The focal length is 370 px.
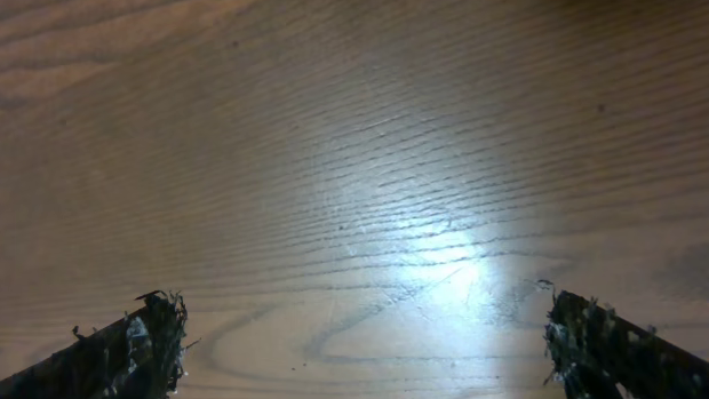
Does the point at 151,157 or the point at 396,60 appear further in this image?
the point at 151,157

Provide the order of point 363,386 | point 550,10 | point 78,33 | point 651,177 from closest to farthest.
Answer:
point 550,10 → point 651,177 → point 78,33 → point 363,386

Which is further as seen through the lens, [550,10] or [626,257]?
[626,257]

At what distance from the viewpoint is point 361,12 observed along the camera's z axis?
172 mm

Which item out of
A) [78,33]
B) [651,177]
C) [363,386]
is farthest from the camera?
[363,386]

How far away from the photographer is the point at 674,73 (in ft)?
0.517

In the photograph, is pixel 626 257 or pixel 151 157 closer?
pixel 626 257

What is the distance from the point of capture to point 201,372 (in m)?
0.312

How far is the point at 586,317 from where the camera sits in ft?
0.262

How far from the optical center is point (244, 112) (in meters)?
0.205

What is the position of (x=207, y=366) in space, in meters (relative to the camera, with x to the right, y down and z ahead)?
(-0.122, 0.138, 0.308)

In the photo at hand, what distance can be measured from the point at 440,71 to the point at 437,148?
0.125 ft

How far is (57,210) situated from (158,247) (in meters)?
0.080

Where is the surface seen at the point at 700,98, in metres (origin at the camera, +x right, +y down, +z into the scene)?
(0.151, -0.044, 0.160)

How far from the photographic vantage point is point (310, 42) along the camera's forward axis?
182 mm

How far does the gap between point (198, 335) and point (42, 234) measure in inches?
5.48

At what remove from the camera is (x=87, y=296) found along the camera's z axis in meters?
0.300

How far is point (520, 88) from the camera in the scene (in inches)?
6.78

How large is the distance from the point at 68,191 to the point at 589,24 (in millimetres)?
323

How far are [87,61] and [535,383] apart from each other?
0.342 m

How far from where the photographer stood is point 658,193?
0.180 meters

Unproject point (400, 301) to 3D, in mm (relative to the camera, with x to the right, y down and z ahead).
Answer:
(30, 65, 239)

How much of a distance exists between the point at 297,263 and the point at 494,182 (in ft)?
0.428
